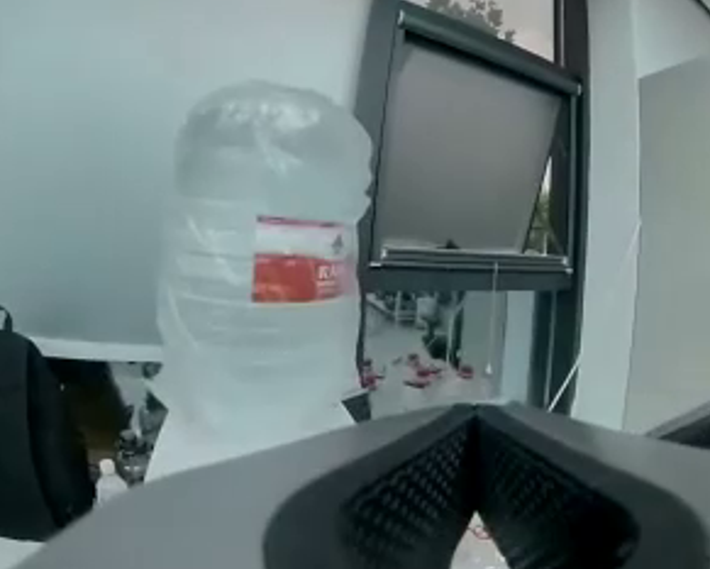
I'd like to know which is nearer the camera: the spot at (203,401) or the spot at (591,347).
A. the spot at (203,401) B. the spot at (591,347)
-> A.
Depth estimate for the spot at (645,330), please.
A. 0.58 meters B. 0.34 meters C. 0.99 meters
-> C.
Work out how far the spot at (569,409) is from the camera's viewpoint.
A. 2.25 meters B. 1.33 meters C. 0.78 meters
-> B.
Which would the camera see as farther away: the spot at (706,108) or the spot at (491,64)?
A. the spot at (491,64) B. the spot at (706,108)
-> A.
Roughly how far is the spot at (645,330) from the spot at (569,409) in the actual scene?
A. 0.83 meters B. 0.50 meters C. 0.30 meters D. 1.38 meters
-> B.
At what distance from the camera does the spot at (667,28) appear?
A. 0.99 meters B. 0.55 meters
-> A.
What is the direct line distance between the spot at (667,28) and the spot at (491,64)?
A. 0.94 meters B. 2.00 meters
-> A.
